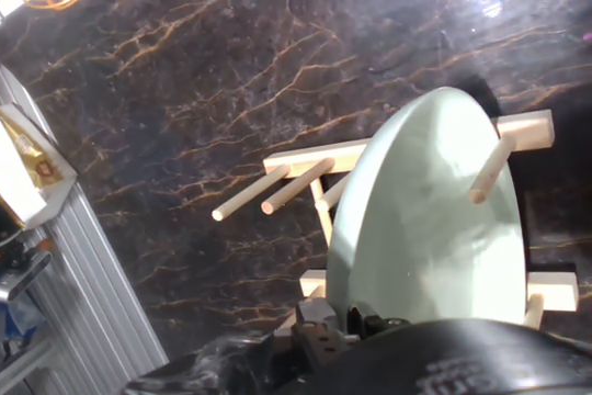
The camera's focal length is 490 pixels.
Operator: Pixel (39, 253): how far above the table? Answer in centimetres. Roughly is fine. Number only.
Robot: 3
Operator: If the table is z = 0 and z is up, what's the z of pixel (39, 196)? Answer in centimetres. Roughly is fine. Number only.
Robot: 5
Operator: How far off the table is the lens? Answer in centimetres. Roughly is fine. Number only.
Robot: 37
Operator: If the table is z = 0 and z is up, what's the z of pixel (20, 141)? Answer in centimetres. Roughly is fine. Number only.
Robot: 3
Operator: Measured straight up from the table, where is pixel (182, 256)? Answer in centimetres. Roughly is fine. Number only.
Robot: 0
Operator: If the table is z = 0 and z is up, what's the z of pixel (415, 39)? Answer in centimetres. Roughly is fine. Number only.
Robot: 0
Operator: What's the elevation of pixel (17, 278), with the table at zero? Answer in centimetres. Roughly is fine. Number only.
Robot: 7
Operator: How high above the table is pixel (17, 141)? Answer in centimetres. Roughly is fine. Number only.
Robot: 4
